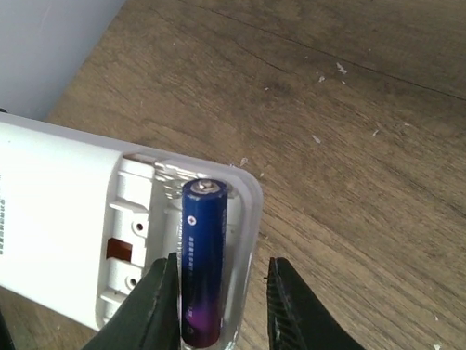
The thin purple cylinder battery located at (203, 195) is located 28mm from the end effector's fingertips.
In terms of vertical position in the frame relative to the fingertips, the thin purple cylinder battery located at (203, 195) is further up.
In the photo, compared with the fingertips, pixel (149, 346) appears lower.
